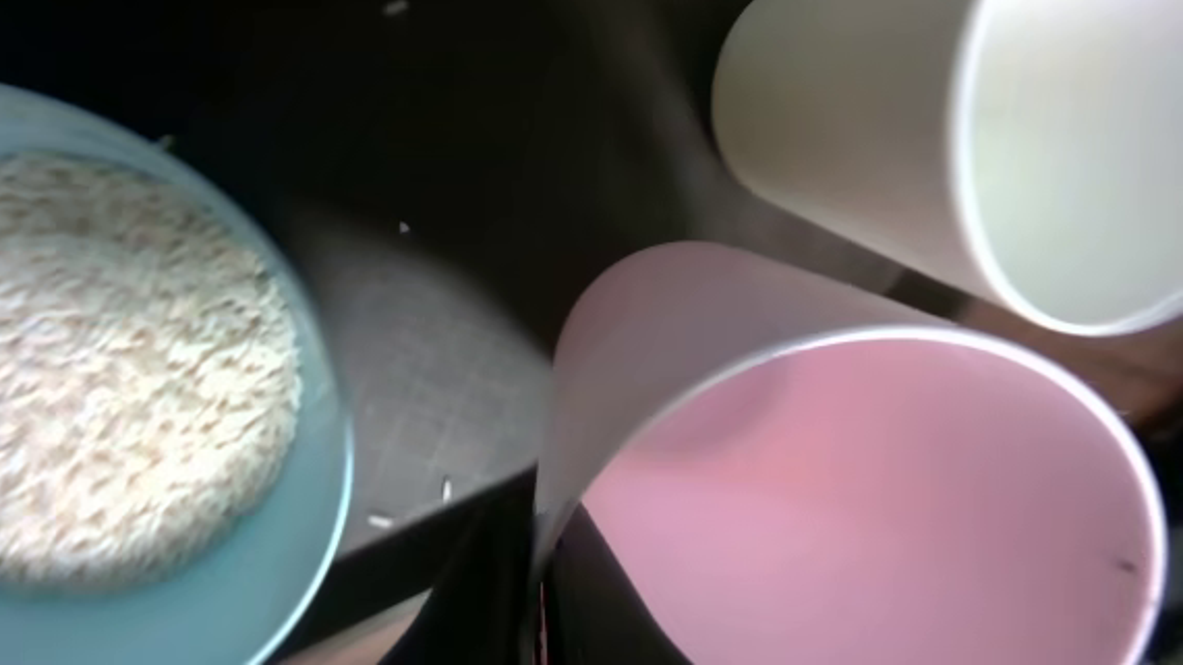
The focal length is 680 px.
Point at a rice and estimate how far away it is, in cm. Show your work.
Position in the image: (79, 355)
Endpoints: (78, 158), (78, 589)
Size in pixels = 589 - 158 = 431 px
True size ≈ 9.2 cm
Depth = focal length * true size / size in pixels = 680 * 9.2 / 431 = 14.5 cm
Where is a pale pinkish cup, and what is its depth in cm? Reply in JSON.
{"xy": [873, 500], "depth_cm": 11.7}
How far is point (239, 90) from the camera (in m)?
0.140
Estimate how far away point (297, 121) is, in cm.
14.4
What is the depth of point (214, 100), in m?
0.139
